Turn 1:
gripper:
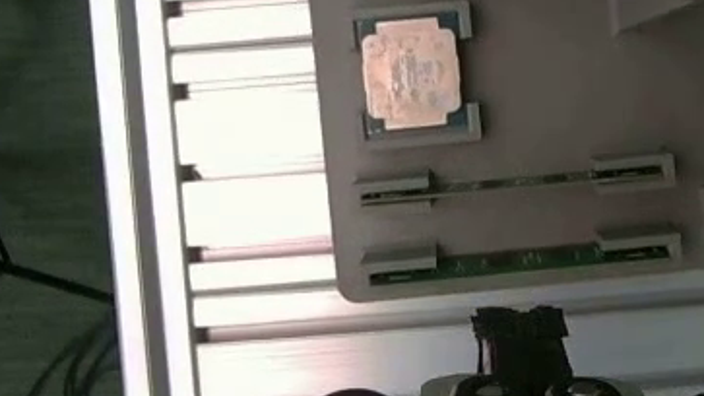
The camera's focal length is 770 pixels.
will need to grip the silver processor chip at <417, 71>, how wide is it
about 4.3 cm

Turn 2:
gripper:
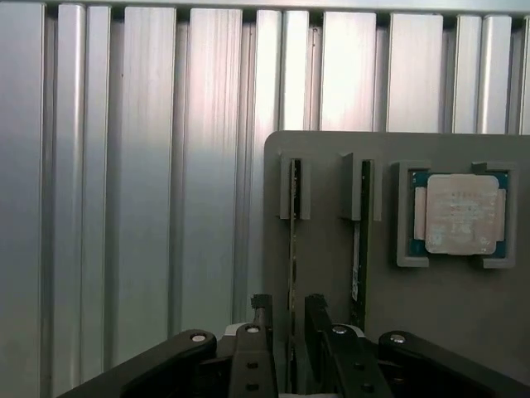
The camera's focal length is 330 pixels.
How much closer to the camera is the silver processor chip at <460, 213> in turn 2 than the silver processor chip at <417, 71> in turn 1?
17.6 cm

